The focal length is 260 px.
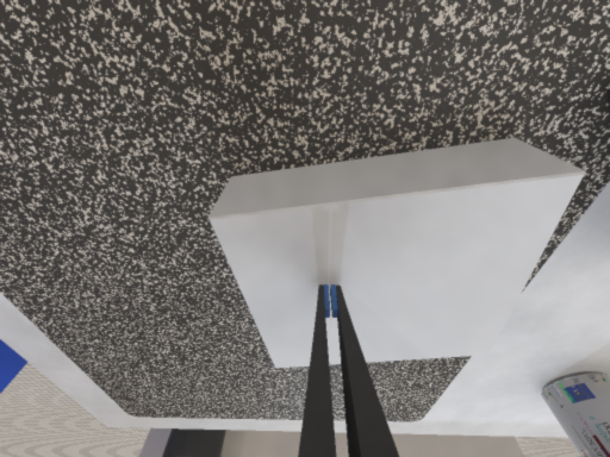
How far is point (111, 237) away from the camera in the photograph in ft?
0.52

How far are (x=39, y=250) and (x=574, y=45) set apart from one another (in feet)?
0.97

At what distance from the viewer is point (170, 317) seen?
0.21 m

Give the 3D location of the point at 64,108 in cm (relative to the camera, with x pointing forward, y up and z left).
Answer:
(11.5, 5.3, 10.7)

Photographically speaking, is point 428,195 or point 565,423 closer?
point 428,195

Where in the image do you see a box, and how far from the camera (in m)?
(393, 246), 0.109 m

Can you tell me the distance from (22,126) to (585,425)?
0.46 metres

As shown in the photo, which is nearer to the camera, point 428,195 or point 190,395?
point 428,195

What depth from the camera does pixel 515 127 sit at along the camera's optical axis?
117 millimetres

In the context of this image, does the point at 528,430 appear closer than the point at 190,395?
No

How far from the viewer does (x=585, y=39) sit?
0.10 meters

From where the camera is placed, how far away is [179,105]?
4.46 inches

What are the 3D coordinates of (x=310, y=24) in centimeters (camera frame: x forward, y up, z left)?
(9.6, 7.7, -0.2)

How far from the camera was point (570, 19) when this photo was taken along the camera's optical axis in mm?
95

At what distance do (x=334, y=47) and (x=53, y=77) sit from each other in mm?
117

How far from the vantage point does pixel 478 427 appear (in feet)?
1.16

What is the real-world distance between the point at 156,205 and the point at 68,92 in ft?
0.20

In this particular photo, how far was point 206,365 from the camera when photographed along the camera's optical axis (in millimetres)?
253
